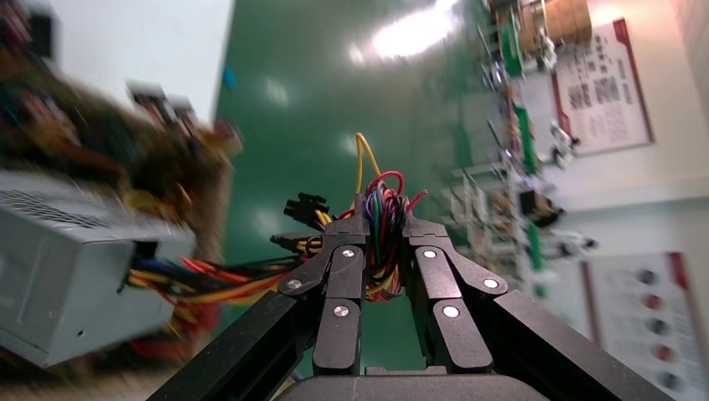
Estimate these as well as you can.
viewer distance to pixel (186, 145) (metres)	0.394
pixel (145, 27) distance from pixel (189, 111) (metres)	0.396
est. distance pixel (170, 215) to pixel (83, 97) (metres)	0.130
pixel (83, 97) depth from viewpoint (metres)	0.327
